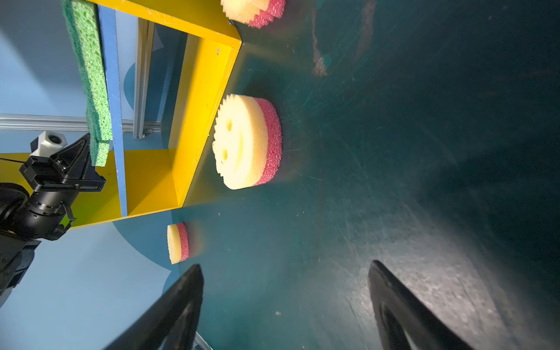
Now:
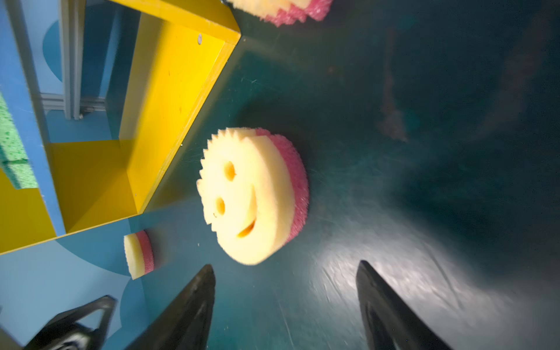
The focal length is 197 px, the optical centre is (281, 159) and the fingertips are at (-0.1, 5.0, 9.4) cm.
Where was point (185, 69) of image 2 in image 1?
[209, 75]
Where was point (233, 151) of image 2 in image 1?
[230, 109]
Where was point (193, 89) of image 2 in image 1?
[214, 87]
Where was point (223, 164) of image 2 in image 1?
[226, 122]
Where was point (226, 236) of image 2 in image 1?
[227, 173]
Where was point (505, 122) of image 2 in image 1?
[367, 43]
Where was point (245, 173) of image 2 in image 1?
[237, 121]
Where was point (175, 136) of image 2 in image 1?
[204, 127]
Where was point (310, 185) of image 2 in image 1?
[282, 129]
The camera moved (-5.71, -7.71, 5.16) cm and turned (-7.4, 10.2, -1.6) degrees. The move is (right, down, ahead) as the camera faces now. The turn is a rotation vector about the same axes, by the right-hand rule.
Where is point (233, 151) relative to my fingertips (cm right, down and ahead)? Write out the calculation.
In image 1: (230, 109)
Lens distortion: small
With the camera's turn undone = (230, 109) rotated by (7.4, -10.2, 1.6) degrees = (189, 74)
Disparity in y = 74 − 151 = -77 px
Pixels from centre = 74 − 159 = -85 px
Depth = (focal length × move down − pixels from centre × move ahead) ÷ disparity = (197 × (-7.71) − (-85) × 5.16) ÷ (-77) = (-1518.87 − (-438.6)) ÷ (-77) = -1080.27 ÷ (-77) = 14.0 cm
Right of the camera = (x − centre x) × depth ÷ focal length = (233 − 281) × 14.0 ÷ 197 = -3.4 cm
Down from the camera = (y − centre y) × depth ÷ focal length = (151 − 159) × 14.0 ÷ 197 = -0.6 cm
From the fingertips = (right, down, depth) − fingertips = (-3.4, -0.6, 14.0) − (-0.1, 5.0, 9.4) = (-3.3, -5.6, 4.6) cm
Would closing now pinch that exact spot? no
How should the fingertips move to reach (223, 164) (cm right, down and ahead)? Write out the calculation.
In image 1: (226, 122)
Lens distortion: small
With the camera's turn undone = (226, 122) rotated by (7.4, -10.2, 1.6) degrees = (185, 89)
Disparity in y = 89 − 164 = -75 px
Pixels from centre = 89 − 159 = -70 px
Depth = (focal length × move down − pixels from centre × move ahead) ÷ disparity = (197 × (-7.71) − (-70) × 5.16) ÷ (-75) = (-1518.87 − (-361.2)) ÷ (-75) = -1157.67 ÷ (-75) = 15.4 cm
Right of the camera = (x − centre x) × depth ÷ focal length = (223 − 281) × 15.4 ÷ 197 = -4.5 cm
Down from the camera = (y − centre y) × depth ÷ focal length = (164 − 159) × 15.4 ÷ 197 = 0.4 cm
From the fingertips = (right, down, depth) − fingertips = (-4.5, 0.4, 15.4) − (-0.1, 5.0, 9.4) = (-4.4, -4.6, 6.0) cm
Would closing now pinch that exact spot? no
